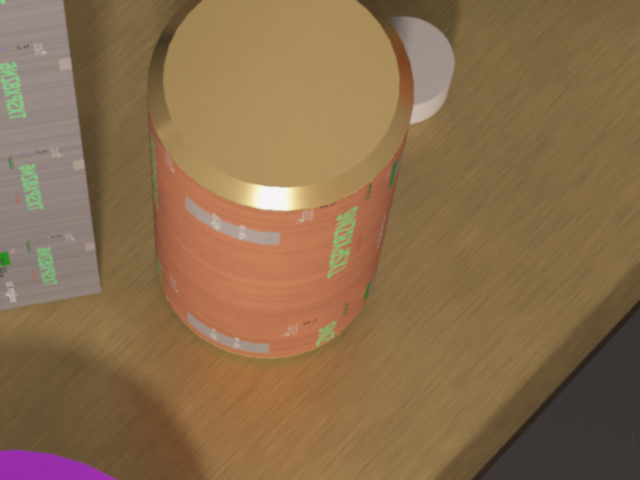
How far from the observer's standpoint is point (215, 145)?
0.496 meters

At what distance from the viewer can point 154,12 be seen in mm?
645

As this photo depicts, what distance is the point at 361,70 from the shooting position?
1.659 ft

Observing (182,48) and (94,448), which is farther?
(94,448)

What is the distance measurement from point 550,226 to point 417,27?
0.241ft

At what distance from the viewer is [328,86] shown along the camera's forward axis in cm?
50.4

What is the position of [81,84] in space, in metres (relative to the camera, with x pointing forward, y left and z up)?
(0.635, 0.074, 0.048)

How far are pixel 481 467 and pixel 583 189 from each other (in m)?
0.095

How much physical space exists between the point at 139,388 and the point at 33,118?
132mm

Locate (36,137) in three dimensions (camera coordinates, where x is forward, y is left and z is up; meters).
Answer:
(0.501, 0.069, 0.025)

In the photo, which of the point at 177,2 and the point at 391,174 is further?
the point at 177,2

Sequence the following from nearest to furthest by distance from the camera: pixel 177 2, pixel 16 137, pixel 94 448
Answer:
pixel 16 137 → pixel 94 448 → pixel 177 2

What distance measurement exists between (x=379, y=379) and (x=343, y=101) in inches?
5.02

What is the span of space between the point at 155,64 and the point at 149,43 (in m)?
0.137

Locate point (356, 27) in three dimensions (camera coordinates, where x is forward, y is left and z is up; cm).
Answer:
(51.0, -0.9, 5.3)

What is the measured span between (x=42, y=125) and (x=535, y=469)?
182mm

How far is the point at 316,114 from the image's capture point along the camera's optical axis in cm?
50.1

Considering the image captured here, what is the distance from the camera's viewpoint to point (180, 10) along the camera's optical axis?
51.3 centimetres

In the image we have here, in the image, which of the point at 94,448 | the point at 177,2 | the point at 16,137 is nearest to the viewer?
the point at 16,137

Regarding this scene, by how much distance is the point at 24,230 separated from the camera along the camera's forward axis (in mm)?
553

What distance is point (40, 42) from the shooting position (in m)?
0.456

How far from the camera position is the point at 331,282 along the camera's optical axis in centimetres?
55.4

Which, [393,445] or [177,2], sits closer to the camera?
[393,445]
